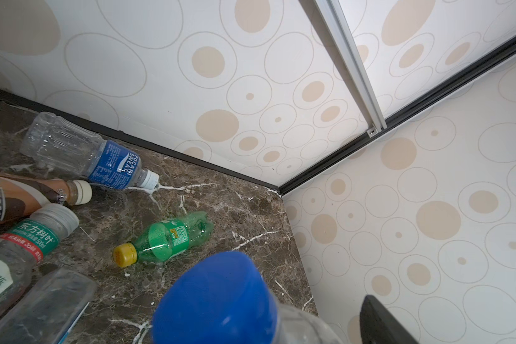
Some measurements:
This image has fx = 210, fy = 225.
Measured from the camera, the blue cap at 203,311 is 5.6 cm away.
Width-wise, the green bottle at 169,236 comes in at 5.8 cm.
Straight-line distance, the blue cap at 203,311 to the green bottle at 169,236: 32.7 cm.
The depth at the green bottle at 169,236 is 33.9 cm.
